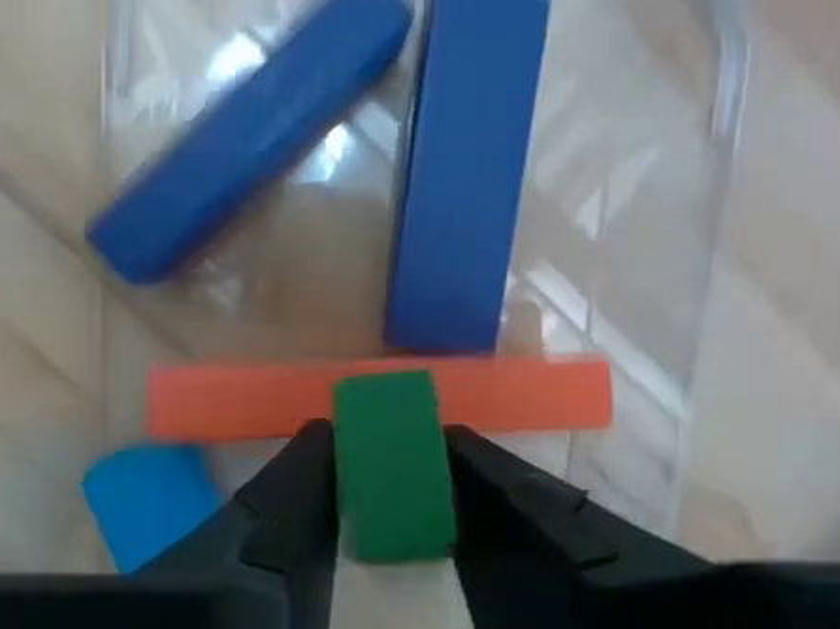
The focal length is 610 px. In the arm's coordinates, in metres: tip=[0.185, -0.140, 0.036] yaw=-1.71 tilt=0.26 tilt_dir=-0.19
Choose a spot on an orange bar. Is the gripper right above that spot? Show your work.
Orange bar: at (524, 396)
Going straight down, the gripper lands at: (394, 446)
Gap right in the image ≈ 0.027 m
Gap up in the image ≈ 0.007 m
Image right, in the arm's axes = (cos(yaw), sin(yaw)) = (cos(-1.71), sin(-1.71)) = (-0.139, -0.990)
Image up, in the arm's axes = (-sin(yaw), cos(yaw)) = (0.990, -0.139)
Move = gap right · image right + gap up · image up = 0.027 · (-0.139, -0.990) + 0.007 · (0.990, -0.139) = (0.003, -0.028) m
Target = tip + move = (0.185, -0.140) + (0.003, -0.028) = (0.188, -0.168) m
Distance to move = √(0.003² + (-0.028)²) = 0.028 m
Lined up (within 0.02 m)? 0.028 ≥ 0.02, so no
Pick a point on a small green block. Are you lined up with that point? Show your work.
Small green block: at (392, 462)
Going straight down, the gripper lands at: (394, 446)
Gap right in the image ≈ -0.003 m
Gap up in the image ≈ 0.006 m (measured parallel to the ground, though from here the point appears below the landing spot)
Image right, in the arm's axes = (cos(yaw), sin(yaw)) = (cos(-1.71), sin(-1.71)) = (-0.139, -0.990)
Image up, in the arm's axes = (-sin(yaw), cos(yaw)) = (0.990, -0.139)
Move = gap right · image right + gap up · image up = -0.003 · (-0.139, -0.990) + 0.006 · (0.990, -0.139) = (0.006, 0.002) m
Target = tip + move = (0.185, -0.140) + (0.006, 0.002) = (0.191, -0.138) m
Distance to move = √(0.006² + 0.002²) = 0.006 m
Lined up (within 0.02 m)? 0.006 < 0.02, so yes
